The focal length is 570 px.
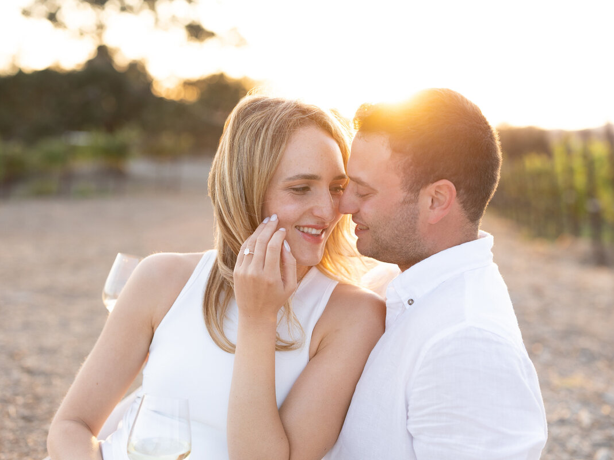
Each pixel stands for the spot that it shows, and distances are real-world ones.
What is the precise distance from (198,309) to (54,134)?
4128cm

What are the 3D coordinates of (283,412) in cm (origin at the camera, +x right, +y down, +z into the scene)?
(-9, 72, 225)

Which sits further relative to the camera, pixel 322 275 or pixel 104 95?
pixel 104 95

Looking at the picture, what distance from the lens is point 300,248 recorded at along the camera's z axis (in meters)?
2.56

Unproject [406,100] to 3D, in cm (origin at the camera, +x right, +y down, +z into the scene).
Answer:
(42, -54, 239)

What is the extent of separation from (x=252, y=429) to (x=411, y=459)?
597 mm

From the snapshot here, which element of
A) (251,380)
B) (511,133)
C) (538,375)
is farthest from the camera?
(511,133)

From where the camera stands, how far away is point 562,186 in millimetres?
17318

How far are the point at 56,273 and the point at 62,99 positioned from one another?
31.4 meters

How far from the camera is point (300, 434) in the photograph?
221cm

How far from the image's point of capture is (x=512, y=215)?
2587cm

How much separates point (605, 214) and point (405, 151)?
15.2 metres

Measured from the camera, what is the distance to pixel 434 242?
8.08 ft

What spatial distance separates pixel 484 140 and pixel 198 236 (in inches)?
650

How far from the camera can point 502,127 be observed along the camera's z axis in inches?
1606

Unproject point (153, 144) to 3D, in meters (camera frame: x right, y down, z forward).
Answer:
(-10.35, -5.78, 38.94)

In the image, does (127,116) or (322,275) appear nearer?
(322,275)

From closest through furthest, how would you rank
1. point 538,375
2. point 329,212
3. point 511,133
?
point 329,212
point 538,375
point 511,133

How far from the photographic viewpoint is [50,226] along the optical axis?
20051 millimetres

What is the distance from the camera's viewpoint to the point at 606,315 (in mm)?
9050

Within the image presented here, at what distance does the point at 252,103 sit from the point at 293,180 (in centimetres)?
46

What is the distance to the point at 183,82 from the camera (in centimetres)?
4709
